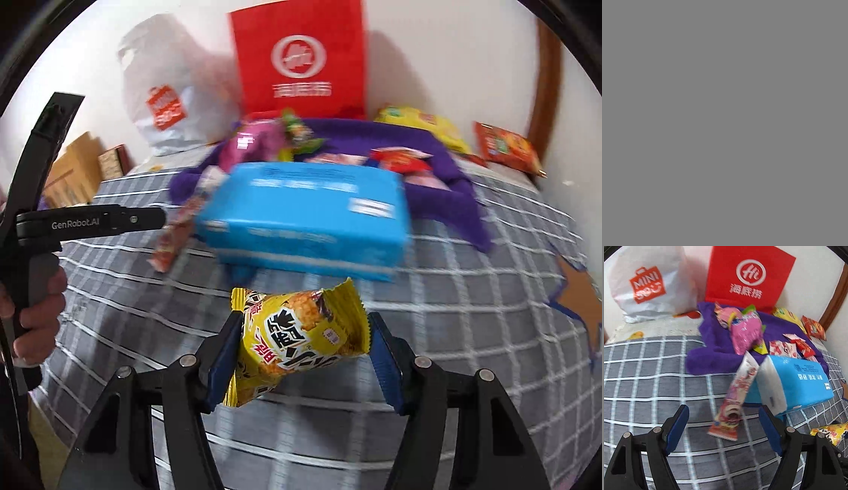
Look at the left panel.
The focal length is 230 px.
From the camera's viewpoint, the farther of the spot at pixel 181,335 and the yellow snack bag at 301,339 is the spot at pixel 181,335.
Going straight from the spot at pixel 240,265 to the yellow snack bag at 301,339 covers 13 centimeters.
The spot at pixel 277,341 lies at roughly 9 centimeters from the camera.
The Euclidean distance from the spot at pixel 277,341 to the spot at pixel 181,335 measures 11 centimeters.
